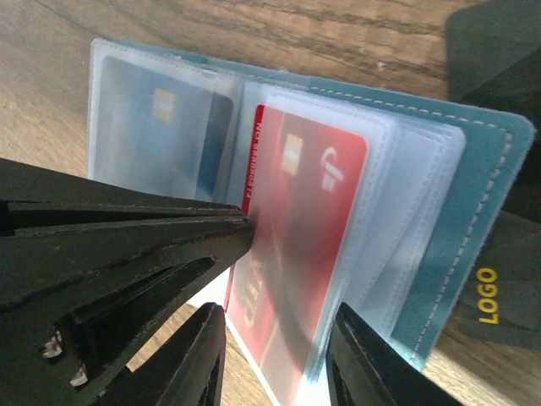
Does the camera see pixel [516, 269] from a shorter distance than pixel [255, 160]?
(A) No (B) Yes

(B)

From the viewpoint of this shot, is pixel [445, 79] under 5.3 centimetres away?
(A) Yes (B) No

(B)

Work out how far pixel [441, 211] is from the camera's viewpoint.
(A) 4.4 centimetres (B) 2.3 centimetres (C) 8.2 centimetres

(C)

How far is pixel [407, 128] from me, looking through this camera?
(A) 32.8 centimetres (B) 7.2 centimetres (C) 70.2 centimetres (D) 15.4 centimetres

(B)

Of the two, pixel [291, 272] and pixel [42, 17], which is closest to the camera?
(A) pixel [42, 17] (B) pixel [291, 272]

(B)

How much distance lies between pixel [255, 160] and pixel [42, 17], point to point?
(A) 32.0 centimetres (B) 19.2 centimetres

(B)

